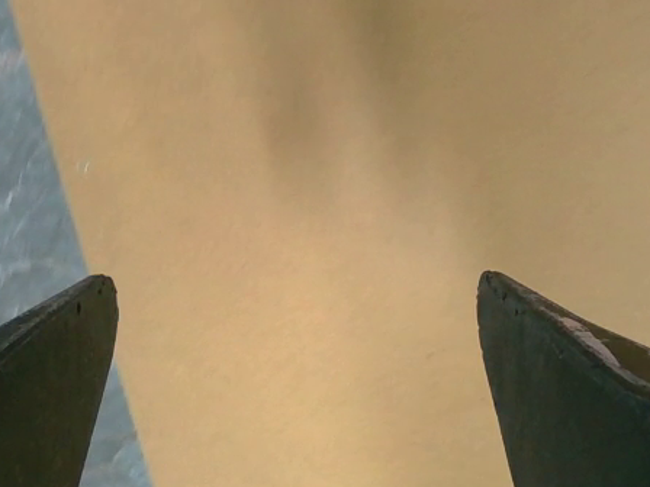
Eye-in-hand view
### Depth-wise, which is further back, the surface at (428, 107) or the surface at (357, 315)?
the surface at (357, 315)

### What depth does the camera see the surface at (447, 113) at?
approx. 22.2 cm

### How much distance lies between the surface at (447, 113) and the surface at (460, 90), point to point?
approx. 0.9 cm

